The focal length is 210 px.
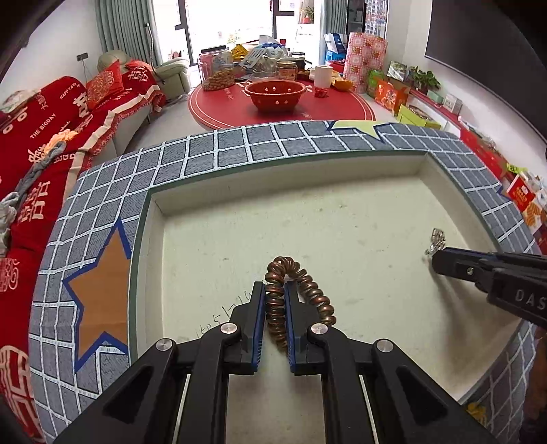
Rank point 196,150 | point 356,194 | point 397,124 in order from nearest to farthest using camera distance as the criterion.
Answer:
point 356,194 < point 196,150 < point 397,124

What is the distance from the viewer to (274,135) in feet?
0.83

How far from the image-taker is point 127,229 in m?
0.17

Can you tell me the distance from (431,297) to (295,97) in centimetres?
56.9

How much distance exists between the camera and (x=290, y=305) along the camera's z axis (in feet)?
0.30

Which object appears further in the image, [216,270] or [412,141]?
[412,141]

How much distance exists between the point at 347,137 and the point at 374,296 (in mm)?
214

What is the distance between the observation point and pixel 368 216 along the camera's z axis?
16.8 centimetres

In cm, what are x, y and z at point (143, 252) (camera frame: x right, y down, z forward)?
(-9.1, 1.3, 12.5)

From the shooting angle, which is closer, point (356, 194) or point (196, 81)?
point (356, 194)

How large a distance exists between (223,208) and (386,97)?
2.24m

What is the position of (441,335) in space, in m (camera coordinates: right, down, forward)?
(0.121, 0.074, 0.105)

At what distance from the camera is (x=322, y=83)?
0.70 meters

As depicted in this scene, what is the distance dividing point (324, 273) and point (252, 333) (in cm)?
7.9

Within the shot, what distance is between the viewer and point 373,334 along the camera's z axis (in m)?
0.11

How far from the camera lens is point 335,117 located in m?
0.54

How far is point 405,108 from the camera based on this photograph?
1323mm

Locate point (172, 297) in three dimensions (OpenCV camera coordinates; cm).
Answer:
(-7.3, 4.5, 13.2)

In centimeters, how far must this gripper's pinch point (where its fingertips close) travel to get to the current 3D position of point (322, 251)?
4.5

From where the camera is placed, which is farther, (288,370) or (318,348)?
(288,370)

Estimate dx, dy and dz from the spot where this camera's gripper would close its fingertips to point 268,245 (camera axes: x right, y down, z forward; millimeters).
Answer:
(-5, -26, 23)

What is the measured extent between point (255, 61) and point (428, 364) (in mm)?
1161

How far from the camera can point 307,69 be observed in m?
0.79

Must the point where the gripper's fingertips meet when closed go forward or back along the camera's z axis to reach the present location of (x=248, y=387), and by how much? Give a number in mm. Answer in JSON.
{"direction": "back", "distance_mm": 32}

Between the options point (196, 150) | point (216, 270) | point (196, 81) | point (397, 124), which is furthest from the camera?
point (196, 81)

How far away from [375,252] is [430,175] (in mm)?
135

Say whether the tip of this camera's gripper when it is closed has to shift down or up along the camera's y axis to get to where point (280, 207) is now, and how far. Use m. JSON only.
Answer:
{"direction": "up", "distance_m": 0.057}
